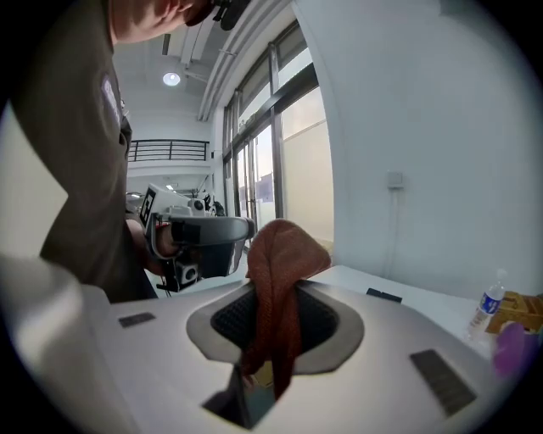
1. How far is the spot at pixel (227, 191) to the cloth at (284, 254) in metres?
3.54
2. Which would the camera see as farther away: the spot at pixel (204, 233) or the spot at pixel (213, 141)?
spot at pixel (213, 141)
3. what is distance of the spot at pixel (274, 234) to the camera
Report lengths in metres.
0.11
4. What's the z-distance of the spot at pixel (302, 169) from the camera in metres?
1.37
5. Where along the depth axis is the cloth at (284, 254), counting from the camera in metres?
0.10
